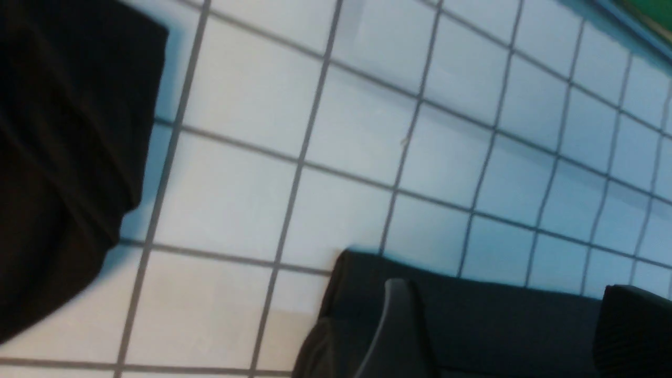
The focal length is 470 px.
> What's the distance from my viewpoint to the spot at pixel <210, 210>? Round it.
Somewhere near 7 inches.
> What's the distance from my viewpoint to the spot at pixel <599, 23>? Round it.
Somewhere near 10 inches.
> What's the distance from my viewpoint to the spot at pixel <630, 179>? Round it.
Somewhere near 11 inches.
> What's the distance from my viewpoint to the spot at pixel <105, 31>? Round it.
Somewhere near 5 inches.
